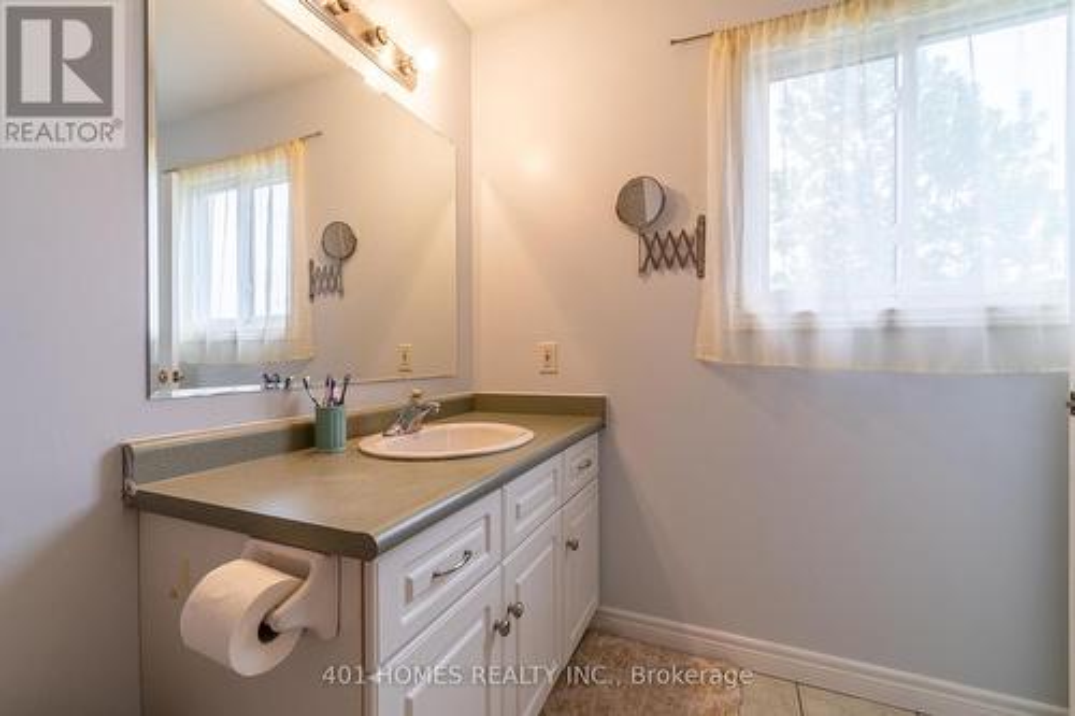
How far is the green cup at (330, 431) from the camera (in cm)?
122.9
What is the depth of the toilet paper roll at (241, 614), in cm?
70.1
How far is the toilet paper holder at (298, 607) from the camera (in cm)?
74.3
